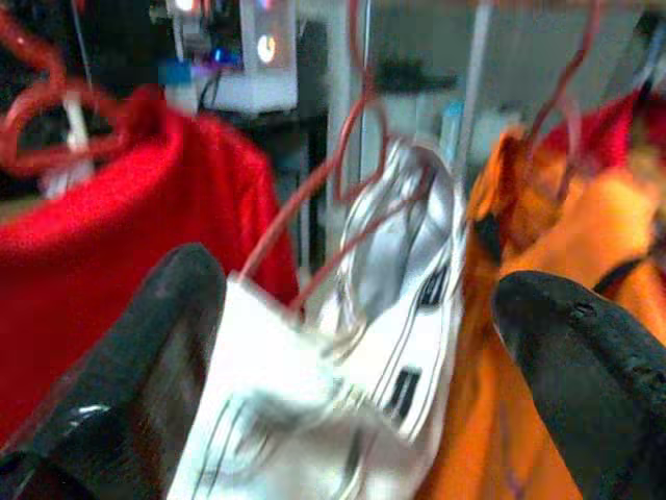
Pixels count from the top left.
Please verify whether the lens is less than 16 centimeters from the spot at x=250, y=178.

no

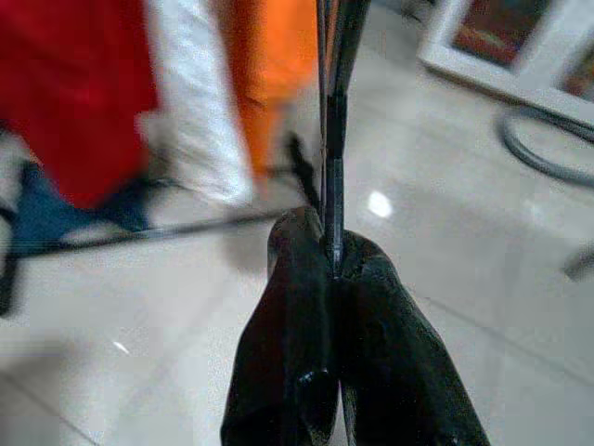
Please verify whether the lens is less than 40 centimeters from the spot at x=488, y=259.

no

